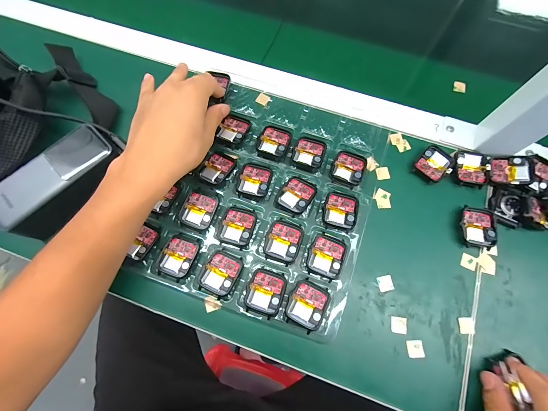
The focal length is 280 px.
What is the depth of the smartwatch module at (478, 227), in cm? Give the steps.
Edges: (479, 208), (479, 247)
Physical size ≈ 4.3 cm
Size in the image = 247 − 208 = 39 px
Depth = focal length × physical size ÷ size in the image = 280 × 4.3 ÷ 39 = 30.9 cm
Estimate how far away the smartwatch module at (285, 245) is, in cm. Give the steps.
Edges: (289, 223), (276, 260)
Physical size ≈ 4.3 cm
Size in the image = √((289 − 276)² + (260 − 223)²) = 39 px
Depth = focal length × physical size ÷ size in the image = 280 × 4.3 ÷ 39 = 30.9 cm
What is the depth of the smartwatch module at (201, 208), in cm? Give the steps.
Edges: (206, 194), (192, 228)
Physical size ≈ 4.1 cm
Size in the image = √((206 − 192)² + (228 − 194)²) = 37 px
Depth = focal length × physical size ÷ size in the image = 280 × 4.1 ÷ 37 = 31.0 cm
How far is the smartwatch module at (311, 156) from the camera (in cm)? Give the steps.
Edges: (312, 139), (303, 169)
Physical size ≈ 3.9 cm
Size in the image = √((312 − 303)² + (169 − 139)²) = 31 px
Depth = focal length × physical size ÷ size in the image = 280 × 3.9 ÷ 31 = 35.2 cm
